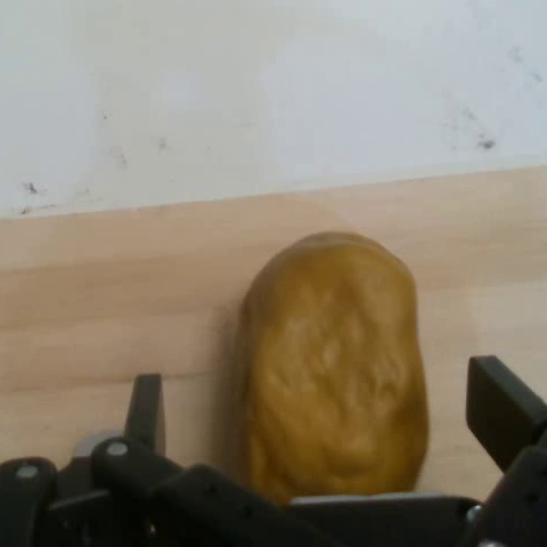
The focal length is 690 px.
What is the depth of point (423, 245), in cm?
27.9
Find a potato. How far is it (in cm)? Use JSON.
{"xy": [328, 353], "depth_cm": 21.6}
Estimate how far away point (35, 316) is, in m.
0.279
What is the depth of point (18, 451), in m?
0.261
